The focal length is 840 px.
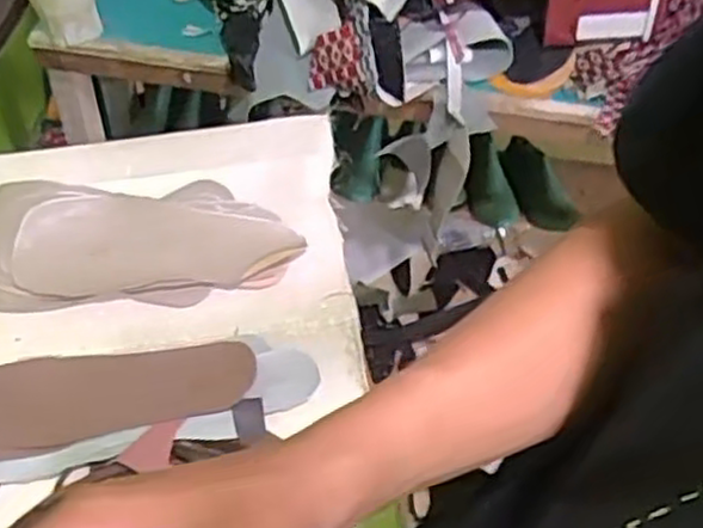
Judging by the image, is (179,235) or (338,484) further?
(179,235)

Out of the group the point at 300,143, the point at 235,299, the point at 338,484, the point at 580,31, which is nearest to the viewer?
the point at 338,484

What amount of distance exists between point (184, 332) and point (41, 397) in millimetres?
136

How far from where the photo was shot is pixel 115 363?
0.722m

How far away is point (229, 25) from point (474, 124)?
1.115 ft

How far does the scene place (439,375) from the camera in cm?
34.8

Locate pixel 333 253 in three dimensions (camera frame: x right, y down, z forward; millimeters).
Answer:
(-19, -9, 801)

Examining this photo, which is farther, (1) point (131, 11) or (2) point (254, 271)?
(1) point (131, 11)

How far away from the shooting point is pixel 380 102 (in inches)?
42.25

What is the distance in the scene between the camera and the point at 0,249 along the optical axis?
750 mm

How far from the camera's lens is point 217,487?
28.7 centimetres

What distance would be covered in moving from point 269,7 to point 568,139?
0.413 m

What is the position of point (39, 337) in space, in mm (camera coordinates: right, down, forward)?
(-279, 66, 733)

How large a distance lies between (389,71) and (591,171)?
21.85 inches

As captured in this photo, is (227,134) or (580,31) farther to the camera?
(580,31)

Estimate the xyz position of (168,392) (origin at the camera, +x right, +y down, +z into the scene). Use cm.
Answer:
(-15.5, 10.8, 69.7)

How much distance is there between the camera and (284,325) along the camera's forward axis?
0.755 metres

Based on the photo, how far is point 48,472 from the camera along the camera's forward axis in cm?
66.1

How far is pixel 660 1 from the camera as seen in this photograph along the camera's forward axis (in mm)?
1089

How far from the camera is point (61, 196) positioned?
2.554ft

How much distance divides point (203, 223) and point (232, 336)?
0.117m

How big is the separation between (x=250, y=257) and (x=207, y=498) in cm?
50.6

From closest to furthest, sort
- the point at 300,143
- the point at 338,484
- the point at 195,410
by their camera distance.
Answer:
1. the point at 338,484
2. the point at 195,410
3. the point at 300,143
